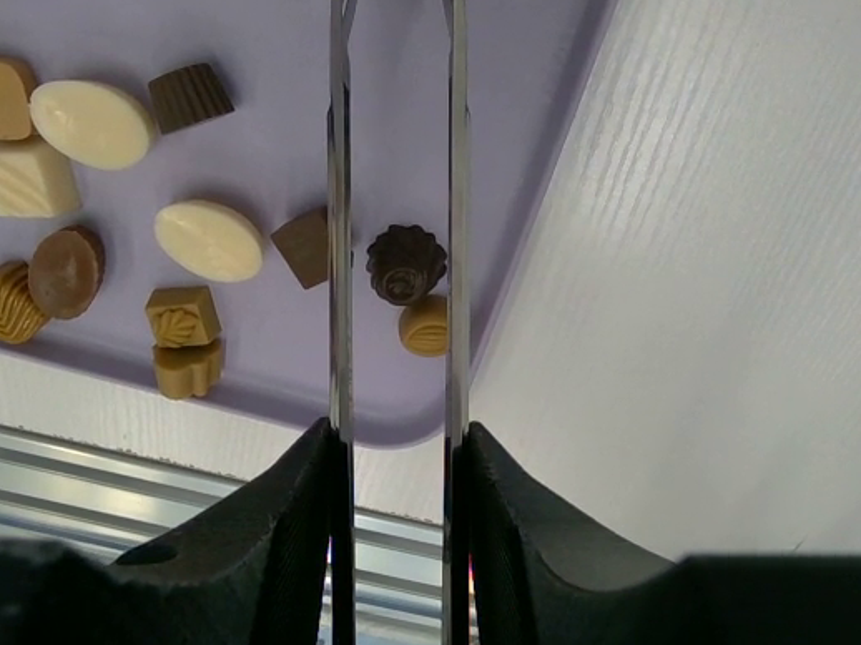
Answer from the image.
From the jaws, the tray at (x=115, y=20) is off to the left as seen in the photo.
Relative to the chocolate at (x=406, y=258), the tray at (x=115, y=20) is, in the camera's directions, 93 millimeters to the left, 73 millimeters up and 24 millimeters back.
